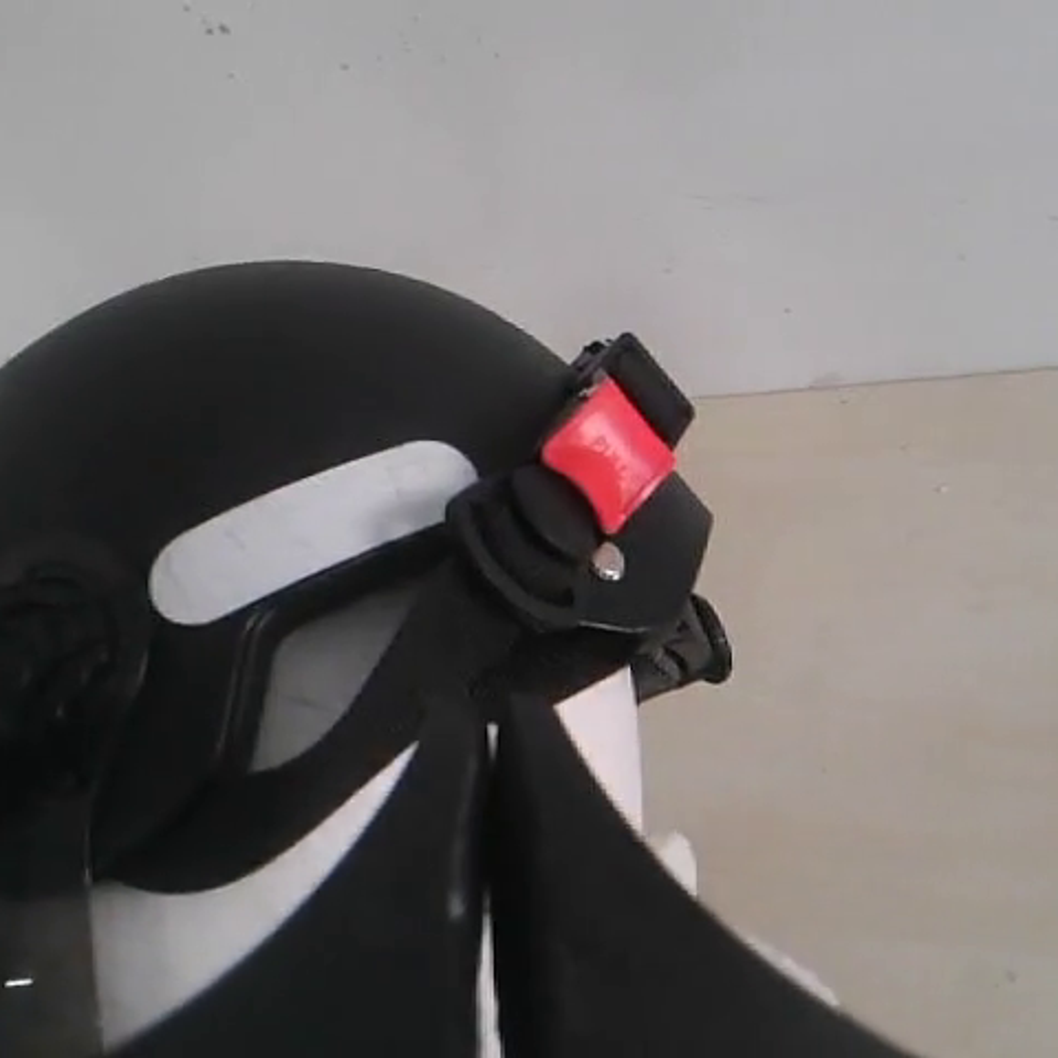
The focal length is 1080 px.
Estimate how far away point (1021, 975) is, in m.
0.450
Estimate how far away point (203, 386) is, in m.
0.213
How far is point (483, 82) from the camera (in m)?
0.606
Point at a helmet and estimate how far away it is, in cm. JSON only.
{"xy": [232, 655], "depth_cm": 18.8}
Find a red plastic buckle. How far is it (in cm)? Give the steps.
Location: (605, 450)
Endpoints: (573, 415), (647, 500)
Size in pixels = √((647 − 573)² + (500 − 415)²) = 113 px
Physical size ≈ 2.4 cm
Distance = focal length × physical size / size in pixels = 1080 × 2.4 / 113 = 22.9 cm
